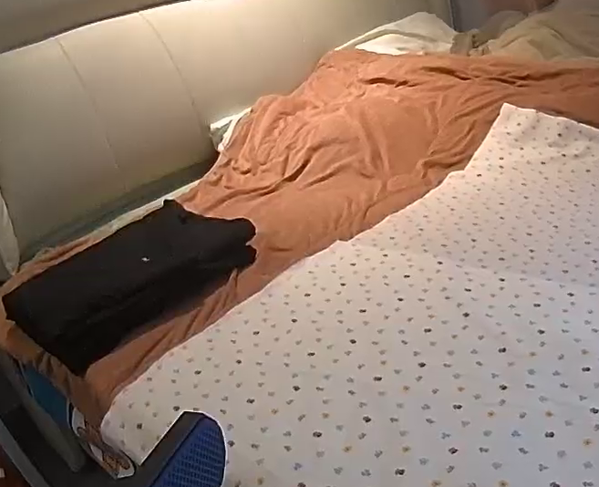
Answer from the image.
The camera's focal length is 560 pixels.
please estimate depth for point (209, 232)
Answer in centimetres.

76.3 centimeters

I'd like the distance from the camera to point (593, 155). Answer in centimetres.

88.1 centimeters

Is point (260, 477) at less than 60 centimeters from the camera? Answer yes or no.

yes

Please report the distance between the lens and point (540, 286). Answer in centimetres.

55.3 centimeters

